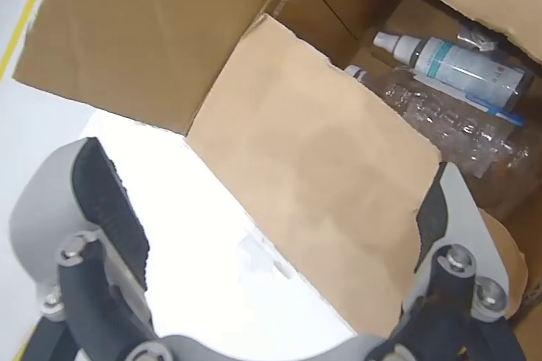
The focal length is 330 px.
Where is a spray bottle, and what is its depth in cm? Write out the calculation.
Location: (455, 66)
Edges: (376, 35), (521, 93)
Size in the image = sqrt((521 - 376)^2 + (93 - 35)^2) = 156 px
Actual size ≈ 14.0 cm
Distance from the camera = focal length * actual size / size in the image = 330 * 14.0 / 156 = 29.6 cm
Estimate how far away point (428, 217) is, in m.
0.105
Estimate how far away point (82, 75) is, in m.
0.217
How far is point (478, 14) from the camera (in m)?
0.209
